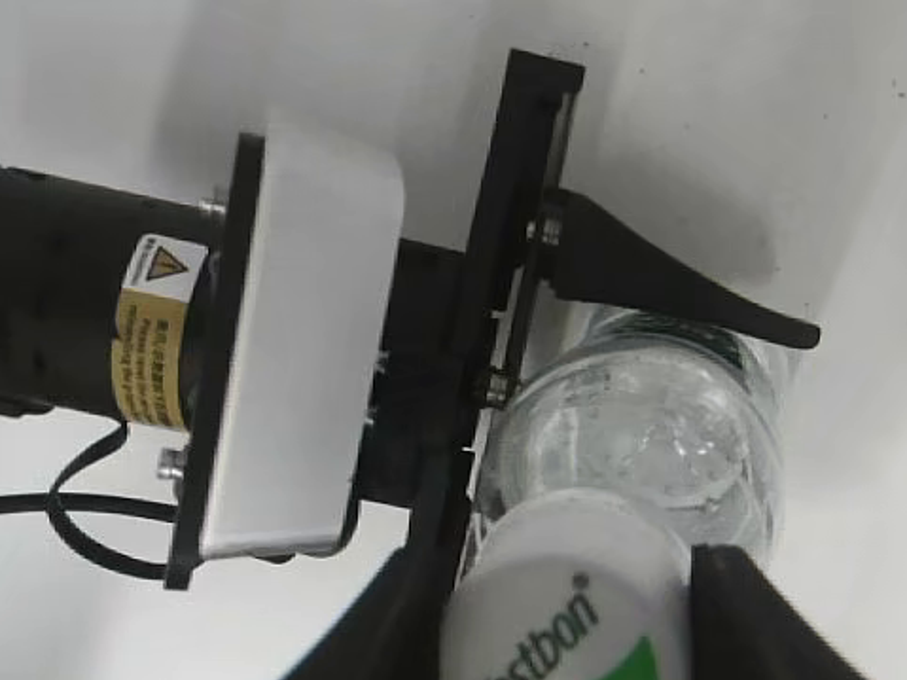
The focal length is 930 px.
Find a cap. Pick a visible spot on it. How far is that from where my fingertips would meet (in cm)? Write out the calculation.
Where the fingertips would meet: at (569, 614), depth ≈ 12.1 cm
Cap: at (569, 656), depth ≈ 10.5 cm
Forward = object depth - fingertip depth = 10.5 - 12.1 = -1.6 cm
Right of the fingertips ≈ 0.0 cm
Down from the fingertips ≈ 0.1 cm
Total distance = sqrt(forward^2 + right^2 + down^2) = sqrt((-1.6)^2 + 0.0^2 + 0.1^2) = 1.6 cm
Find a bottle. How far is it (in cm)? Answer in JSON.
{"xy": [659, 436], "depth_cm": 15.6}
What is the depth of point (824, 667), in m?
0.088
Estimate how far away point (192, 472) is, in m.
0.149
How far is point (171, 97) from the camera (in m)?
0.292
